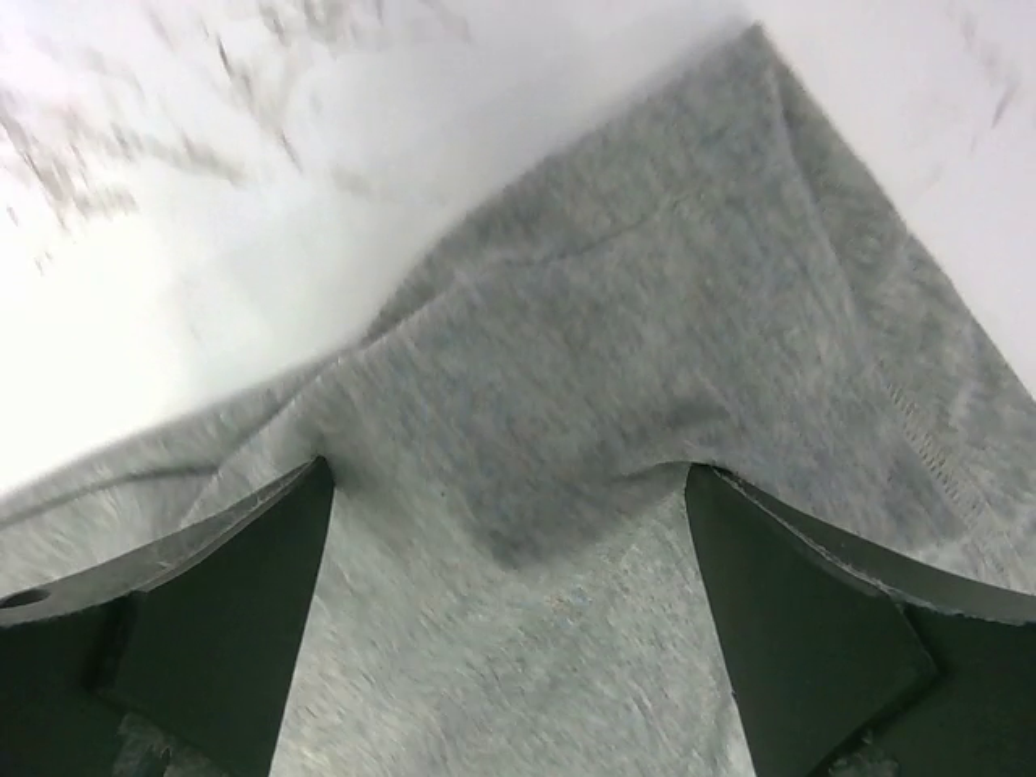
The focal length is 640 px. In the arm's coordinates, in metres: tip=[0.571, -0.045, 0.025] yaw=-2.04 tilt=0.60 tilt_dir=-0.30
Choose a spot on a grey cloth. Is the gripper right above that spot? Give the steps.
Grey cloth: pixel (700, 287)
Where the gripper would land: (506, 478)
Gap right in the image ≈ 0.042 m
Gap up in the image ≈ 0.045 m
Image right, in the arm's axes = (cos(yaw), sin(yaw)) = (cos(-2.04), sin(-2.04)) = (-0.452, -0.892)
Image up, in the arm's axes = (-sin(yaw), cos(yaw)) = (0.892, -0.452)
Move = gap right × image right + gap up × image up = 0.042 × (-0.452, -0.892) + 0.045 × (0.892, -0.452) = (0.021, -0.058) m
New position = tip + move = (0.571, -0.045) + (0.021, -0.058) = (0.592, -0.103) m
Length of the move = √(0.021² + (-0.058)²) = 0.062 m
Lined up (within 0.02 m)? 0.062 ≥ 0.02, so no
